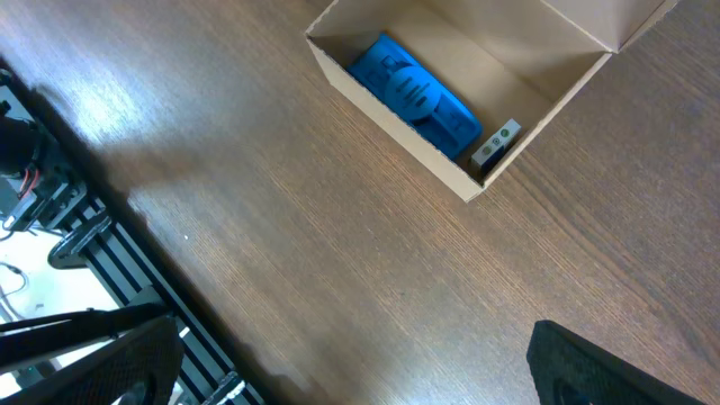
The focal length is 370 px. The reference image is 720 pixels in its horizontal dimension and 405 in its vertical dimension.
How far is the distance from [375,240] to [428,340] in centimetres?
11.0

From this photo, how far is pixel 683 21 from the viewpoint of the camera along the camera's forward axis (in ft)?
1.147

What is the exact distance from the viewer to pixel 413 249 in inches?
14.40

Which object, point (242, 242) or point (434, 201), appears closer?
point (434, 201)

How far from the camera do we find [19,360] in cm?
24.2

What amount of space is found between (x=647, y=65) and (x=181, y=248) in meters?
0.514

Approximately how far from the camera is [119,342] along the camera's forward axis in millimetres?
75

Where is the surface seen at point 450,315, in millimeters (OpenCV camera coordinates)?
(91, 111, 353)

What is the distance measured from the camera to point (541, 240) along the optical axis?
348 mm

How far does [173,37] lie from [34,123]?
0.185 m

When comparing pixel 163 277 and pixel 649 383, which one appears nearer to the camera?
pixel 649 383

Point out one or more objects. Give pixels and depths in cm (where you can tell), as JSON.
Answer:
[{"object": "box", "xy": [371, 92]}, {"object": "dark rack", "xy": [68, 225], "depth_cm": 41.3}]

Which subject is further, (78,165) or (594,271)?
(78,165)

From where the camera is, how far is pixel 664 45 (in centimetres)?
35.0

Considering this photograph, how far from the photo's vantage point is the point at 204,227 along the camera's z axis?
1.325ft

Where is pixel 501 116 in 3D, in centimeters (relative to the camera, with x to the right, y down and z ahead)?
(14.5, -8.5, 36.6)

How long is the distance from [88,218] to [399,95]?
14.59 inches

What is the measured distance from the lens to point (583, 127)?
1.158ft
